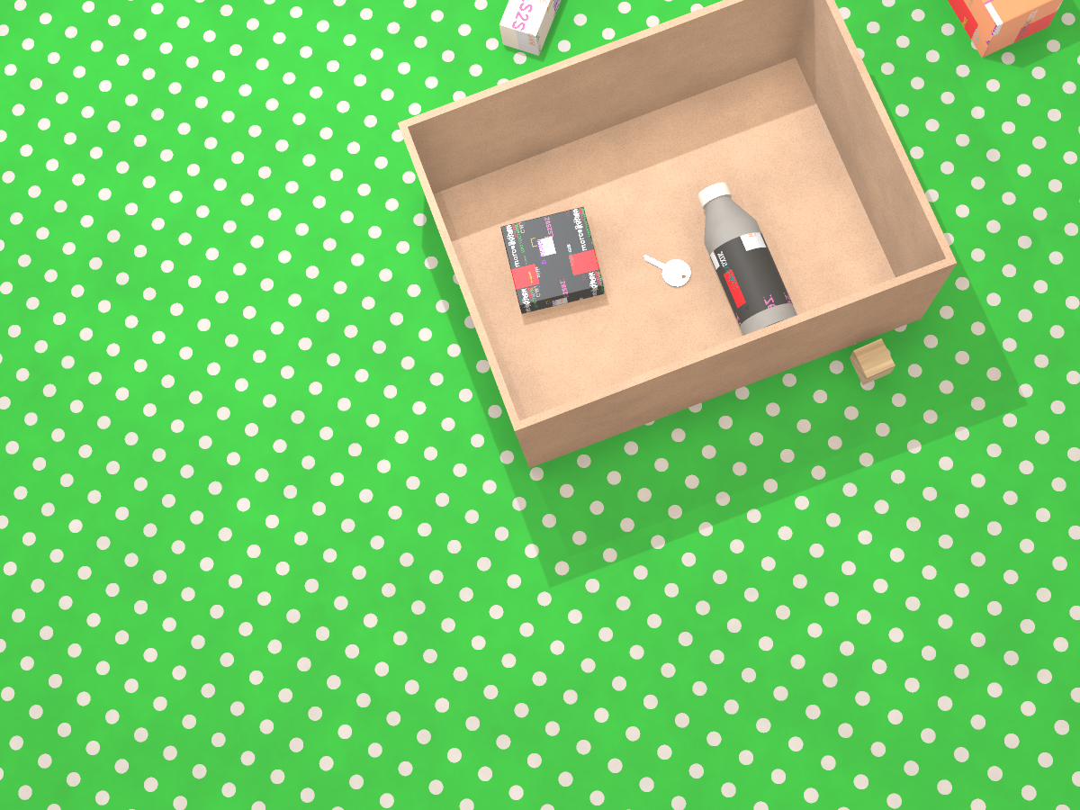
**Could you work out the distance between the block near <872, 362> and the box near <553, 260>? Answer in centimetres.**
They're about 32 cm apart.

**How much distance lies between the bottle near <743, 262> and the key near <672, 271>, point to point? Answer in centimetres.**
The distance is about 8 cm.

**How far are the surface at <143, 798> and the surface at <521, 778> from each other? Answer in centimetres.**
About 35 cm apart.

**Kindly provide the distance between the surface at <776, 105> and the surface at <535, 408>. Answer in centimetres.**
My estimate is 39 cm.

